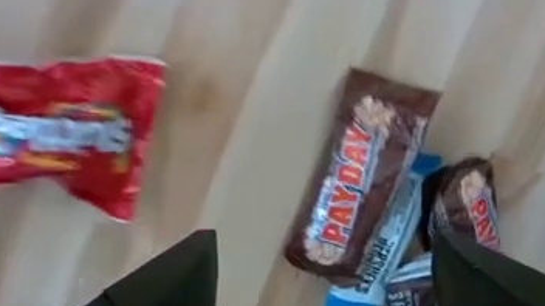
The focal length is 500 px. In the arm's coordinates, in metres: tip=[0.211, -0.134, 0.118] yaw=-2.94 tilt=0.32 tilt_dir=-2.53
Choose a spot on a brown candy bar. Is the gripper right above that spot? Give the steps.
Brown candy bar: at (386, 108)
Spot straight below the gripper: (221, 148)
Gap right in the image: about 0.074 m
Gap up in the image: about 0.018 m
Image right, in the arm's axes = (cos(yaw), sin(yaw)) = (cos(-2.94), sin(-2.94)) = (-0.980, -0.200)
Image up, in the arm's axes = (-sin(yaw), cos(yaw)) = (0.200, -0.980)
Move = gap right * image right + gap up * image up = 0.074 * (-0.980, -0.200) + 0.018 * (0.200, -0.980) = (-0.069, -0.032) m
New position = tip + move = (0.211, -0.134) + (-0.069, -0.032) = (0.142, -0.166) m
Length of the move = sqrt((-0.069)^2 + (-0.032)^2) = 0.076 m
Lined up (within 0.02 m)? 0.076 >= 0.02, so no
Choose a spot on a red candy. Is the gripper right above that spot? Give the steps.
Red candy: at (58, 122)
Spot straight below the gripper: (221, 148)
Gap right in the image: about -0.066 m
Gap up in the image: about 0.018 m
Image right, in the arm's axes = (cos(yaw), sin(yaw)) = (cos(-2.94), sin(-2.94)) = (-0.980, -0.200)
Image up, in the arm's axes = (-sin(yaw), cos(yaw)) = (0.200, -0.980)
Move = gap right * image right + gap up * image up = -0.066 * (-0.980, -0.200) + 0.018 * (0.200, -0.980) = (0.068, -0.004) m
New position = tip + move = (0.211, -0.134) + (0.068, -0.004) = (0.279, -0.138) m
Length of the move = sqrt(0.068^2 + (-0.004)^2) = 0.068 m
Lined up (within 0.02 m)? 0.068 >= 0.02, so no
